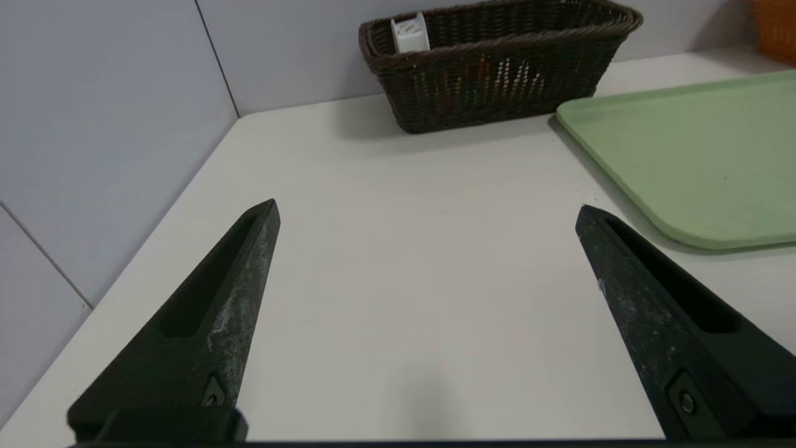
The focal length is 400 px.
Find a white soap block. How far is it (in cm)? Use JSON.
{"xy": [410, 35], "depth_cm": 44.8}
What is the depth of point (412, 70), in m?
0.40
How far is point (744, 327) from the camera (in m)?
0.07
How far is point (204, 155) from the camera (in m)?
0.52
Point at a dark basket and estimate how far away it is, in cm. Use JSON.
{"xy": [518, 58], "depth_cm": 41.1}
